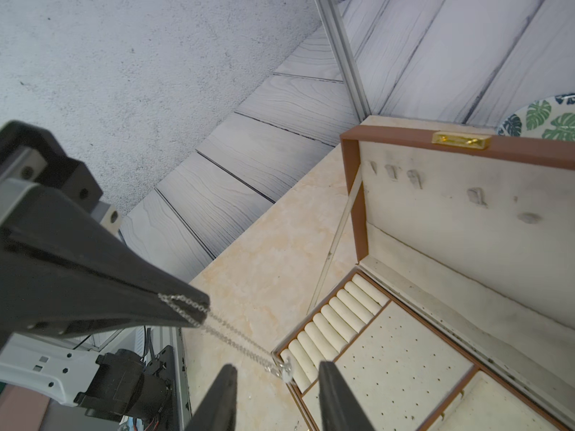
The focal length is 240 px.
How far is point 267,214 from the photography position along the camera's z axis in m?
0.624

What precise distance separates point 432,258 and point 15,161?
1.032ft

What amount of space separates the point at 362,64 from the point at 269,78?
22.8cm

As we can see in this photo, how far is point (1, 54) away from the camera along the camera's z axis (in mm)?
401

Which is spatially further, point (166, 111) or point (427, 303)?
point (166, 111)

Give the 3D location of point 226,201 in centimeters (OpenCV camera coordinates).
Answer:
(-16.4, -3.3, 64.1)

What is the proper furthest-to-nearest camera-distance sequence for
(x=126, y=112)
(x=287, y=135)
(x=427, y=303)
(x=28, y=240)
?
(x=287, y=135)
(x=126, y=112)
(x=427, y=303)
(x=28, y=240)

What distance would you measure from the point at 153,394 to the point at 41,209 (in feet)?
1.373

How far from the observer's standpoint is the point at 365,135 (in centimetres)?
23.6

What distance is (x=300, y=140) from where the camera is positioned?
2.181 ft

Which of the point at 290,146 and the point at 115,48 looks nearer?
the point at 115,48

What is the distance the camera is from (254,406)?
33.8 cm

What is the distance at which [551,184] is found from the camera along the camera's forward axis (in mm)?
151

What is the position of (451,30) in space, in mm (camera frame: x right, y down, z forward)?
(268, -281, 426)

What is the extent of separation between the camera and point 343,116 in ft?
2.218

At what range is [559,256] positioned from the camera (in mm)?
162

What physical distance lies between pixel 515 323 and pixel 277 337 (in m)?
0.295
